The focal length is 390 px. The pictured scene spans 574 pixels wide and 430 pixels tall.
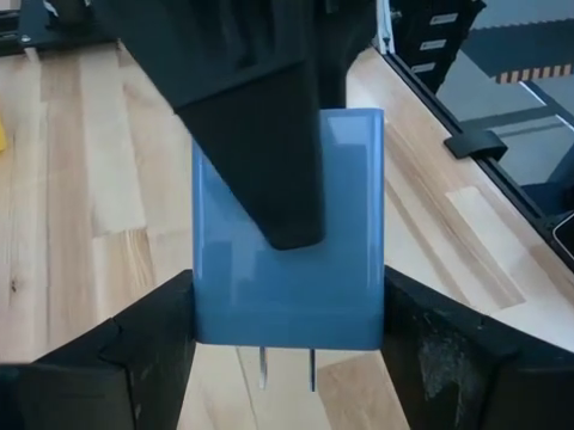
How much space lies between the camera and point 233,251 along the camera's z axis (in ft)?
0.296

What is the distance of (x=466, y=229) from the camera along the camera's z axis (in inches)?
13.50

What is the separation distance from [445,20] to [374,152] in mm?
647

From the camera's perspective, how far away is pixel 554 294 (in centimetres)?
31.4

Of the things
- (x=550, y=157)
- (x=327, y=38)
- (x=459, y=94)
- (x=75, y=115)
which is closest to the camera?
(x=327, y=38)

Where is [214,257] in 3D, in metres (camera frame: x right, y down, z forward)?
(-0.017, 0.010, 0.090)

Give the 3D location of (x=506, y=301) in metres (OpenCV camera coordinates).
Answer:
(0.165, 0.066, 0.306)

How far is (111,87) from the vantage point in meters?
0.413

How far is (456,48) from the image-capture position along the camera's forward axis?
2.188 ft

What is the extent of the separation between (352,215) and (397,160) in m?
0.315

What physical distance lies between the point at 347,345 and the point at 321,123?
2.01 inches

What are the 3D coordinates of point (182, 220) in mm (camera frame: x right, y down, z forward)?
(-88, 5, 319)

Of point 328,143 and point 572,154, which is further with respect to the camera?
point 572,154

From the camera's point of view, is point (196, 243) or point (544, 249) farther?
point (544, 249)

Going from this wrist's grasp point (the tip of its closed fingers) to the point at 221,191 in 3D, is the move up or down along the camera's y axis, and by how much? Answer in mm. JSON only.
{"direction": "up", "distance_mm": 26}

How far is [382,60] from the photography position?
1.610 ft

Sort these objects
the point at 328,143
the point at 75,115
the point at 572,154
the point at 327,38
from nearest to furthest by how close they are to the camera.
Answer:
the point at 328,143 < the point at 327,38 < the point at 75,115 < the point at 572,154

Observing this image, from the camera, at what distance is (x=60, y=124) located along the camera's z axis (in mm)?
372

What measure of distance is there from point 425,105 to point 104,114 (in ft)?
1.133

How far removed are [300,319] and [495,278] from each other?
279 millimetres

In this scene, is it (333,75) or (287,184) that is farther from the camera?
(333,75)

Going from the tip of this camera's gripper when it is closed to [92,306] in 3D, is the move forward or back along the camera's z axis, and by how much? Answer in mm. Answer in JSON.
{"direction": "forward", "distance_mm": 156}

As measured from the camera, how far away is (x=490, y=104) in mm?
1780

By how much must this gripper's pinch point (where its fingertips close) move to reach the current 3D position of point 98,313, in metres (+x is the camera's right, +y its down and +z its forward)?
(-0.134, 0.050, 0.154)

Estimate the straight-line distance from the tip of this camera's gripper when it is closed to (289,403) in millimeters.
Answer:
168

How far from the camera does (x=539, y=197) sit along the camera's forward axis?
788 millimetres

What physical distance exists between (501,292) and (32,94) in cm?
48.5
